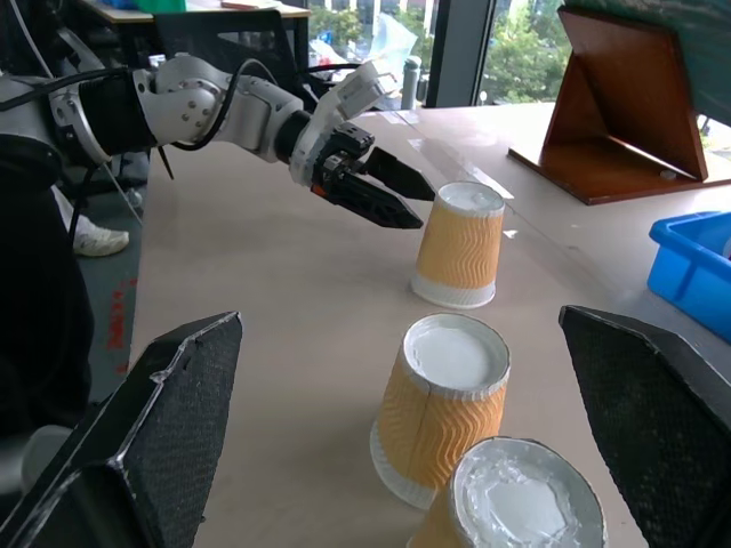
what's the real distance the point at column 661, row 465 to the point at column 235, row 259
Reply in plain English.
I'd say 14.8 inches.
Which one is more distant from the lens: the point at column 712, row 335 or the point at column 577, row 233? Reply in plain English.
The point at column 577, row 233 is further.
Distance, the point at column 225, row 340 to the point at column 712, row 335? Reply in plain English.
That's roughly 16.1 inches.
What distance is the point at column 296, row 146 from the camera at? Reply in plain English.
Somewhere near 14.6 inches.
